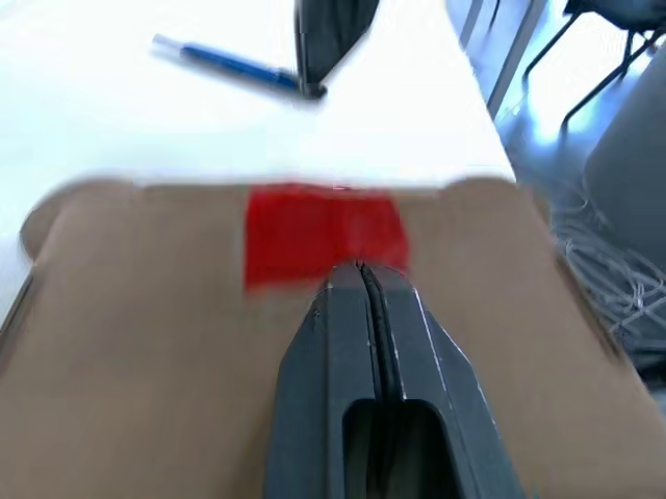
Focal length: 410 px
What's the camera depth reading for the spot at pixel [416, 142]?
Around 27.3 centimeters
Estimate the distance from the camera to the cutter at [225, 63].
Around 32.2 centimeters
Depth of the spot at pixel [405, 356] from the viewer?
Around 6.1 centimeters
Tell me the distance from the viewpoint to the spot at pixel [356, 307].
Around 7.0 centimeters
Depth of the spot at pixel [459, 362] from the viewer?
Around 6.2 centimeters
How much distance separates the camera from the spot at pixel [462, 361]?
Around 6.2 centimeters
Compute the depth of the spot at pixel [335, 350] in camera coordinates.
Around 6.1 centimeters
